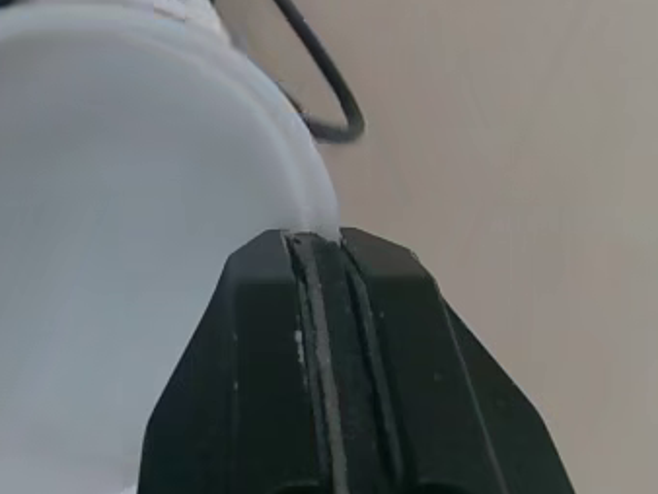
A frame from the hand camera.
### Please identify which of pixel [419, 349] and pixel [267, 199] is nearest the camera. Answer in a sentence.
I'd say pixel [419, 349].

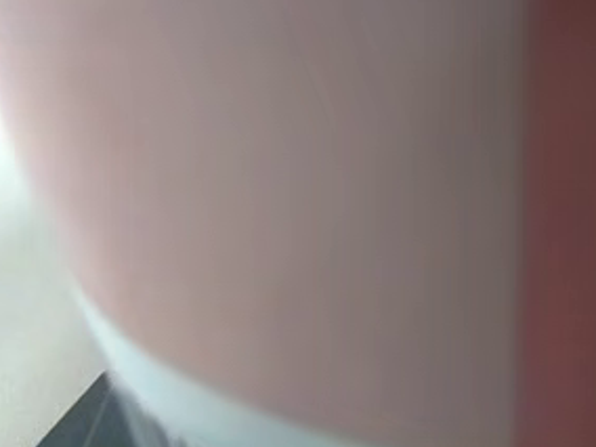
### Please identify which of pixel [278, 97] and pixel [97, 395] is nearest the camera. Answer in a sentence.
I'd say pixel [278, 97].

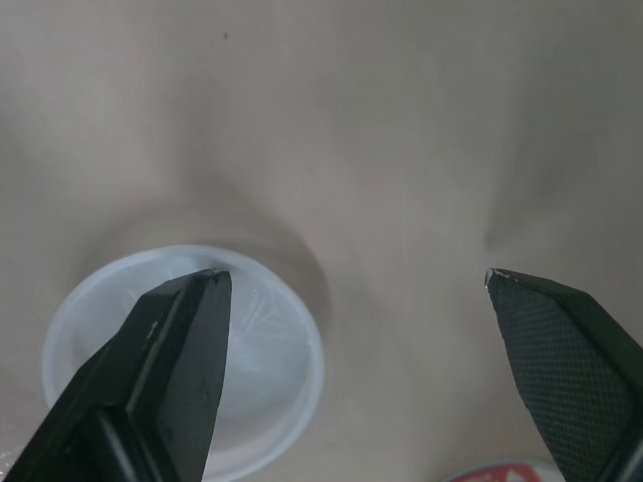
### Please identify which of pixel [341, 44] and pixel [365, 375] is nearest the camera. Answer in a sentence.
I'd say pixel [341, 44].

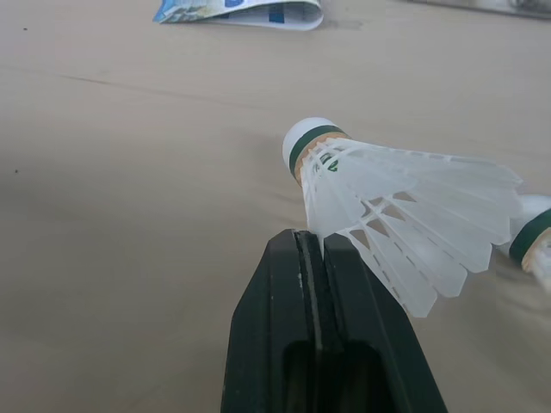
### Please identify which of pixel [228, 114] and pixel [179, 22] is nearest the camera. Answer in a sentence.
I'd say pixel [228, 114].

